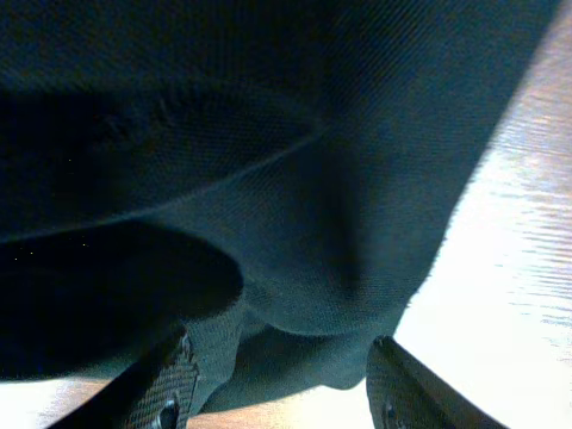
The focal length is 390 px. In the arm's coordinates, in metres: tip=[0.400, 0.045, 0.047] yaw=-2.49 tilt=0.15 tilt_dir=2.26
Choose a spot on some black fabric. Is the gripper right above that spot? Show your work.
Black fabric: pixel (242, 136)
Where the gripper would land: (279, 233)
Error right in the picture: about -0.012 m
Error up in the picture: about 0.037 m
Picture right, in the arm's axes = (cos(yaw), sin(yaw)) = (cos(-2.49), sin(-2.49)) = (-0.795, -0.606)
Picture up, in the arm's axes = (-sin(yaw), cos(yaw)) = (0.606, -0.795)
Move = error right * picture right + error up * picture up = -0.012 * (-0.795, -0.606) + 0.037 * (0.606, -0.795) = (0.032, -0.022) m
Goal = tip + move = (0.400, 0.045) + (0.032, -0.022) = (0.432, 0.023) m
Distance to move = sqrt(0.032^2 + (-0.022)^2) = 0.039 m
Lined up (within 0.02 m)? 0.039 >= 0.02, so no
